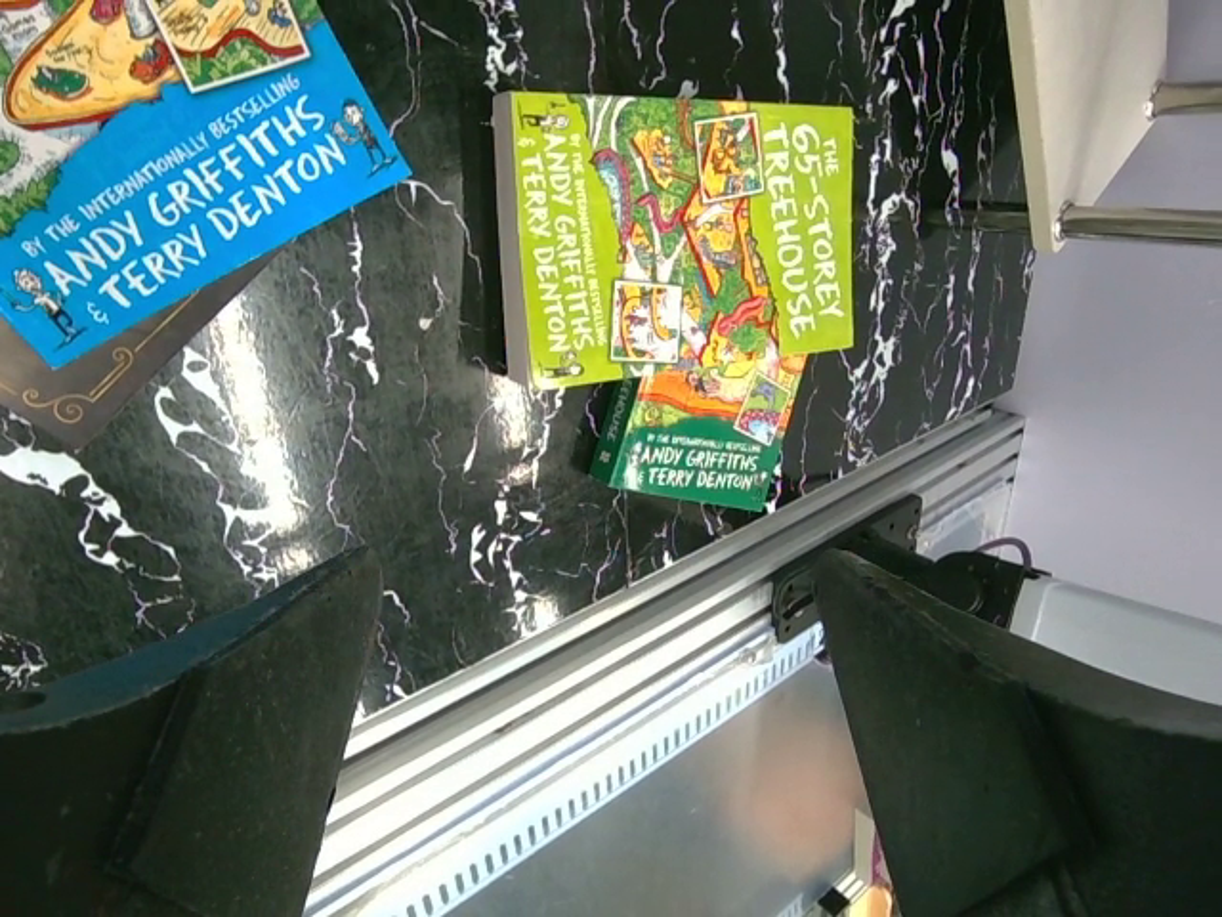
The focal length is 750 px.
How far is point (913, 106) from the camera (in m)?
0.523
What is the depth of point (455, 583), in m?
0.399
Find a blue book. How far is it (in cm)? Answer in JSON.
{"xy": [180, 134], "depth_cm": 22.3}
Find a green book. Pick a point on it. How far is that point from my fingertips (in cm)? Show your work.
Where the fingertips would meet: at (604, 562), depth ≈ 14.9 cm
Green book: at (676, 230), depth ≈ 36.7 cm
Ahead = object depth - fingertip depth = 36.7 - 14.9 = 21.8 cm
Right of the fingertips ≈ 3.3 cm
Down from the fingertips ≈ -13.5 cm
Straight-line distance = √(ahead² + right² + down²) = √(21.8² + 3.3² + (-13.5)²) = 25.9 cm
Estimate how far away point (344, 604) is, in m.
0.128
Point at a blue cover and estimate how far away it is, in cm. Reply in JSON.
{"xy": [260, 157], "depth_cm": 23.3}
